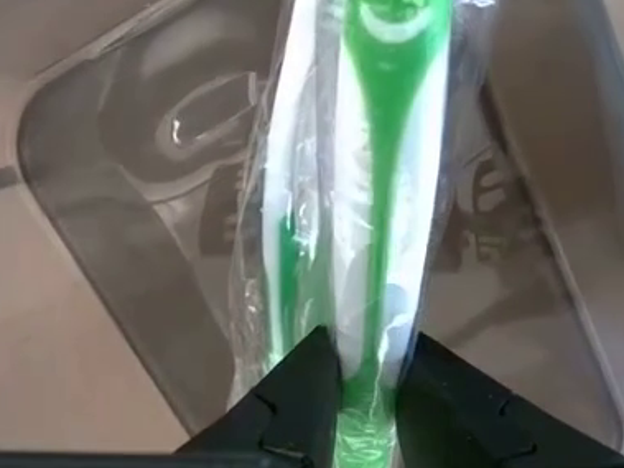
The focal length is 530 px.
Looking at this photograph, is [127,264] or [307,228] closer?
[307,228]

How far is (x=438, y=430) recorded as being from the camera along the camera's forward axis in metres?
0.074

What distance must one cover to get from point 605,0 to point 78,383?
0.176 meters

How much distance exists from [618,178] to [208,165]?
105mm

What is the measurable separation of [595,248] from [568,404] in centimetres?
4.7

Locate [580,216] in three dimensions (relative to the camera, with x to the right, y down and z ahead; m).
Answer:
(0.069, -0.004, 0.137)

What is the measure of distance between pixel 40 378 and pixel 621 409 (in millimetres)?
174

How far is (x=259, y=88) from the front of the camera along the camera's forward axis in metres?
0.135

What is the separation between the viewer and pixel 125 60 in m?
0.136

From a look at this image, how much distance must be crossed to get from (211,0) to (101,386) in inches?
4.55

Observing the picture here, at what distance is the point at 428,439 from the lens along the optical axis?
79 millimetres

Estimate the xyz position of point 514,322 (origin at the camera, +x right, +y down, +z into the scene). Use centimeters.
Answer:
(5.6, 2.4, 14.6)

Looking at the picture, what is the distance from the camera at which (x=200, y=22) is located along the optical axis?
133mm

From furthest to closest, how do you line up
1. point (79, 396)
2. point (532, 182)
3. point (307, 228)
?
point (79, 396) → point (532, 182) → point (307, 228)

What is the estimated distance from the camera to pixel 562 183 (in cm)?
13.5

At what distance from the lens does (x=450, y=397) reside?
0.072 m

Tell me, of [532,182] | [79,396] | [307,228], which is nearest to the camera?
[307,228]

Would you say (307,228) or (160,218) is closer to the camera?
(307,228)

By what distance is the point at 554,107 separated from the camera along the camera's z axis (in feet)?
0.429

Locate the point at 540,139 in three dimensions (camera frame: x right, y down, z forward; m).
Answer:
(0.057, -0.023, 0.133)

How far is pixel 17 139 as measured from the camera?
144mm

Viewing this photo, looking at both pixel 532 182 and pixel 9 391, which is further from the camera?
pixel 9 391

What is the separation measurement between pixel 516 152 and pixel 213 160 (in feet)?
0.254
